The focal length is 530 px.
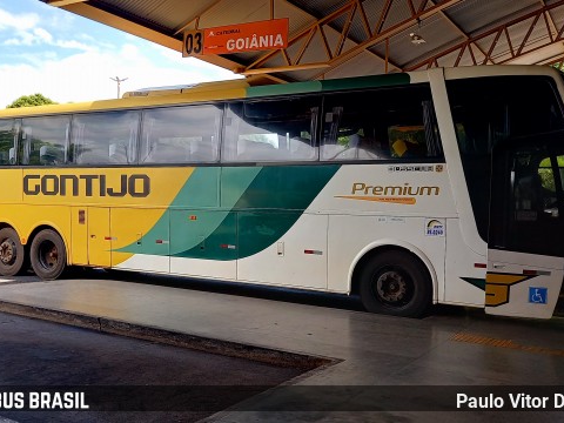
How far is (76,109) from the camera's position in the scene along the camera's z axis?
33.6 ft

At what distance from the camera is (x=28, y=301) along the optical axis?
307 inches

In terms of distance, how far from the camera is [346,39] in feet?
48.4

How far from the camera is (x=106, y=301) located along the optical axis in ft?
26.4

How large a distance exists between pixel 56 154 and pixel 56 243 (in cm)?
177

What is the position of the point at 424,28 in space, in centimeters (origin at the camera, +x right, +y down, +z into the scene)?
(411, -526, 1514)

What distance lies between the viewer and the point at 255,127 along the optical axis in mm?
8371

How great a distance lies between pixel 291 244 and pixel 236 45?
512 centimetres

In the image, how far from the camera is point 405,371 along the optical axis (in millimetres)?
4853

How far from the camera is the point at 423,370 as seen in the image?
4.91m

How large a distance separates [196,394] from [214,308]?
3.05 m

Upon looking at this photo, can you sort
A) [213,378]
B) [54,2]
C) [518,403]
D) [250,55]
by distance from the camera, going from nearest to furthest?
[518,403]
[213,378]
[54,2]
[250,55]

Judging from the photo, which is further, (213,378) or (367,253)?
(367,253)

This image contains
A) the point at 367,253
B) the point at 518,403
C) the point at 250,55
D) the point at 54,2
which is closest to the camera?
the point at 518,403

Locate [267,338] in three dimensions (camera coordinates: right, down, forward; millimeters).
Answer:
(-165, 1438, 5955)

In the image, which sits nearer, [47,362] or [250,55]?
[47,362]

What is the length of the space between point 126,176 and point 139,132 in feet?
2.76

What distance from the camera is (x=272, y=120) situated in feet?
27.1

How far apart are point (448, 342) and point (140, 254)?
5757mm

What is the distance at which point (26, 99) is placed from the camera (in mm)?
35531

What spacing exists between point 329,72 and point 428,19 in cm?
404

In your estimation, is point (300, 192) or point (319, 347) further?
point (300, 192)

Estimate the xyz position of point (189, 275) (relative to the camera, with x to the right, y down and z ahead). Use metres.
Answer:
(-1.58, 1.10, 9.06)
